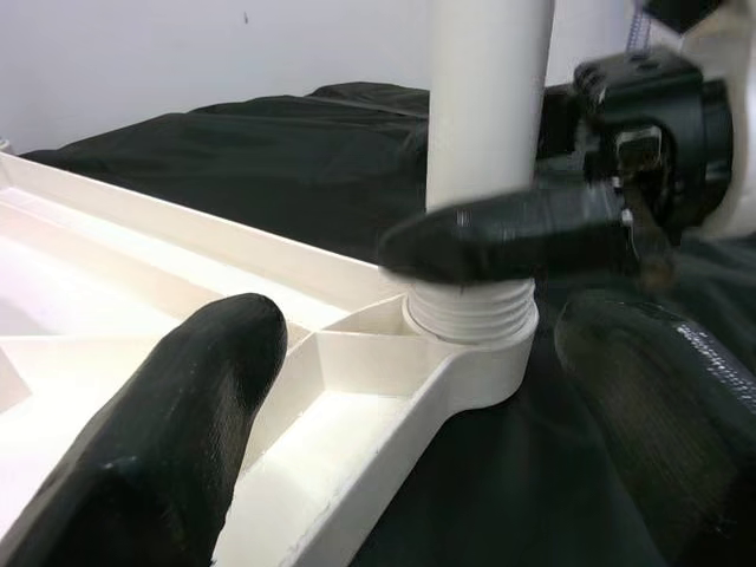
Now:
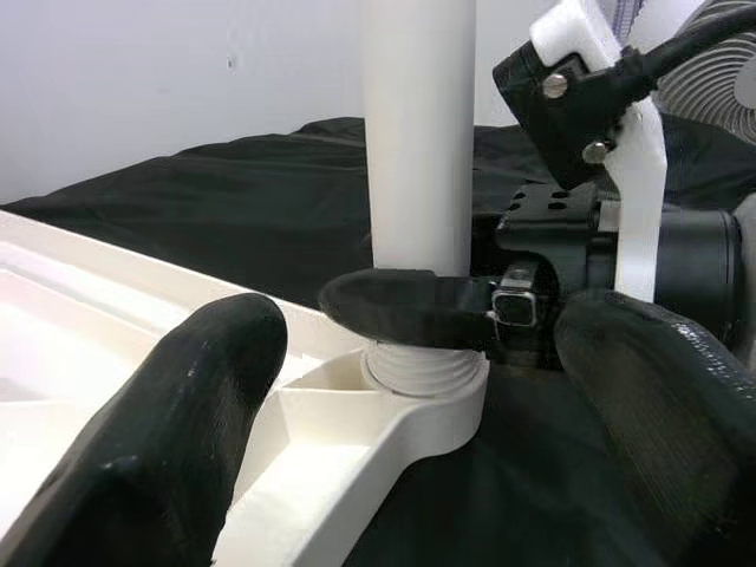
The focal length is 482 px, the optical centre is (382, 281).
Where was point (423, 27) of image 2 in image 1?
out of view
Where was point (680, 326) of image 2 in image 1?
on the gripper
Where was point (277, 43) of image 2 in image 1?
[292, 0]
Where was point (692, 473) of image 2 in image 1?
on the gripper
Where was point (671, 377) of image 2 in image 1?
on the gripper
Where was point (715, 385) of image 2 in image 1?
on the gripper
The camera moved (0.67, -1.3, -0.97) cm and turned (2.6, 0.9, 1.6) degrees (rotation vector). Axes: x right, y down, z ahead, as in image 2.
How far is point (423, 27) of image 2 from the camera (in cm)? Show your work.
In image 1: out of view, so can't triangulate
Depth by eye ≈ 12.7 cm
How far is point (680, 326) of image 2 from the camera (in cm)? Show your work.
In image 1: it moves with the camera, so can't triangulate
Depth by eye ≈ 7.2 cm
